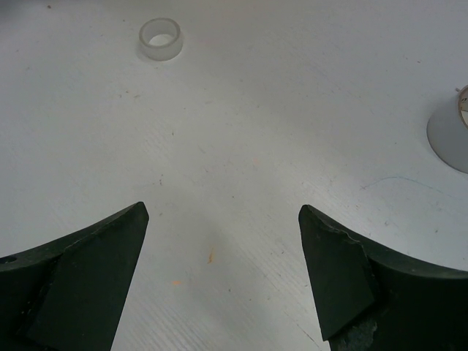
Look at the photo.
How far past the fingertips, in the pointing direction, is the pale tape roll at x=447, y=126?
A: 80 millimeters
B: 140 millimeters
C: 245 millimeters
D: 429 millimeters
=> B
How far left/right must the TCP travel to sit in line with the pale tape roll at x=447, y=126?
A: left by 219 millimeters
B: right by 219 millimeters
=> B
